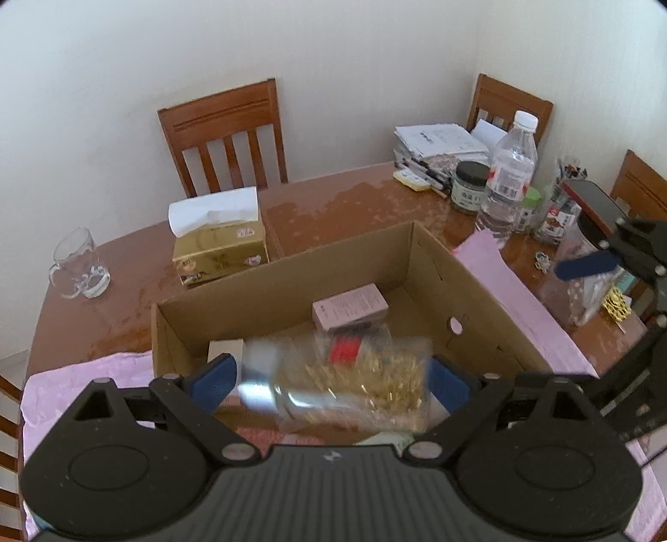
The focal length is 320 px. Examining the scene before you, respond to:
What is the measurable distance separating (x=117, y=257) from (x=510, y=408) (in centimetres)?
61.4

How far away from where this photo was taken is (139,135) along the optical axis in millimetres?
827

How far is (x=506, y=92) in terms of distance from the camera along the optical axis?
0.975 m

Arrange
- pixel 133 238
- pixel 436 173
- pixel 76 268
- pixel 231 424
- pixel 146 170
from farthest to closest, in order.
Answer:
1. pixel 146 170
2. pixel 436 173
3. pixel 133 238
4. pixel 76 268
5. pixel 231 424

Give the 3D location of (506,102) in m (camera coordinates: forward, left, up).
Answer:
(1.000, -0.684, 0.675)

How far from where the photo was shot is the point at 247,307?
0.321m

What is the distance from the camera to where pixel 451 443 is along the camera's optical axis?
0.059 metres

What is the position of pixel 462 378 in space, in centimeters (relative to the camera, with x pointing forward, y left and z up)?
(10.3, -4.7, -3.8)

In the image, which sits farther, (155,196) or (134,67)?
(155,196)

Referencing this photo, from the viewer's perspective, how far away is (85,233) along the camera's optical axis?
39.5cm

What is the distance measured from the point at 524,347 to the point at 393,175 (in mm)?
483

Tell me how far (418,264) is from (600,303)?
28.4 centimetres

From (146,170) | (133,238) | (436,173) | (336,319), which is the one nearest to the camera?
(336,319)

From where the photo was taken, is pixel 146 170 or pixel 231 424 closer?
pixel 231 424

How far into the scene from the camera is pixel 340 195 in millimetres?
582

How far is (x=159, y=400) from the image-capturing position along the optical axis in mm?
77

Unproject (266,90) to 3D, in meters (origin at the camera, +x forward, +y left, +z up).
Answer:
(0.893, 0.215, 0.583)

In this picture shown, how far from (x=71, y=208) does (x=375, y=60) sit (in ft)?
4.039

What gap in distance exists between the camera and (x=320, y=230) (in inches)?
20.08

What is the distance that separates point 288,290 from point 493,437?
0.284 m

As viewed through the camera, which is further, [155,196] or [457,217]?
[155,196]

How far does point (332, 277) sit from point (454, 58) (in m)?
1.255

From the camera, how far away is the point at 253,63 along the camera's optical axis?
2.743 feet
